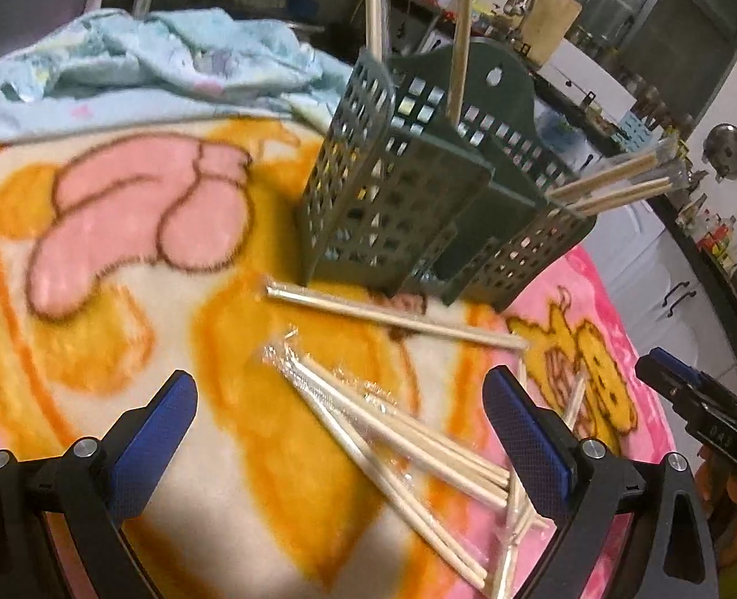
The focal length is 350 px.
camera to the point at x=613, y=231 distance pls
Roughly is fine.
Somewhere near 118 cm.
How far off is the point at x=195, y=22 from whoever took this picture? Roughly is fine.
Depth: 28 cm.
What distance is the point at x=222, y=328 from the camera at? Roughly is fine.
I'd estimate 16 cm.
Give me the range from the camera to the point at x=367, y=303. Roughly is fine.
It's roughly 22 cm from the lens.
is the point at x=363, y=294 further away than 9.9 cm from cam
yes
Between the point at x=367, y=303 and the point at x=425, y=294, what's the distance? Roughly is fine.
About 5 cm, straight-line.
